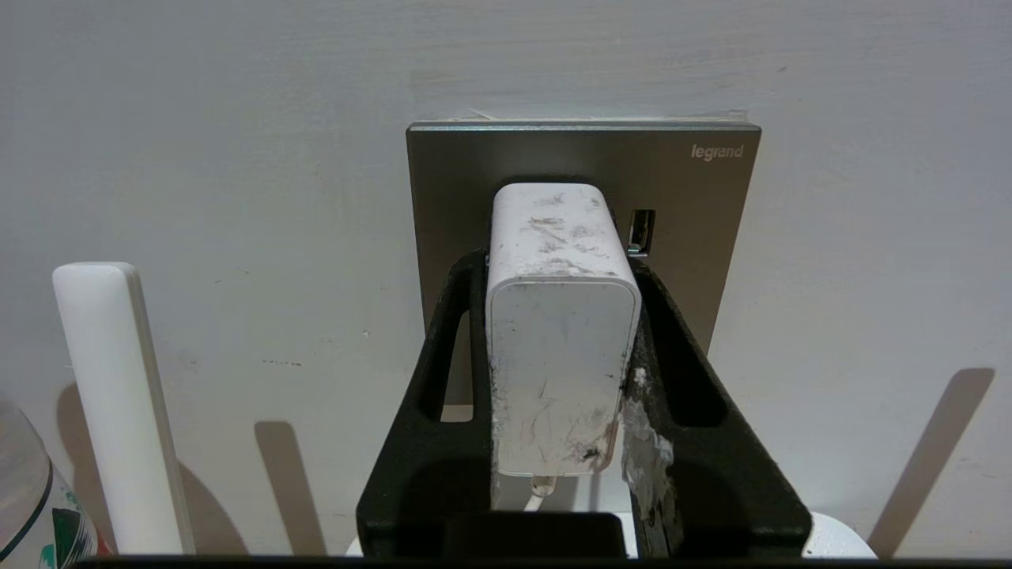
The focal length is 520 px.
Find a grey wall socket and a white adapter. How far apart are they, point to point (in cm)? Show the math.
Grey wall socket: pixel (666, 167), depth ≈ 13.2 cm
White adapter: pixel (564, 293), depth ≈ 9.6 cm
Offset across the image ≈ 4.4 cm
Depth offset = 13.2 - 9.6 = 3.6 cm
Straight-line distance = √(offset across the image² + depth offset²) = √(4.4² + 3.6²) = 5.7 cm
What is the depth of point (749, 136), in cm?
12.8
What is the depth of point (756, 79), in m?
0.129
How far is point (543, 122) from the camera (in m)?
0.131
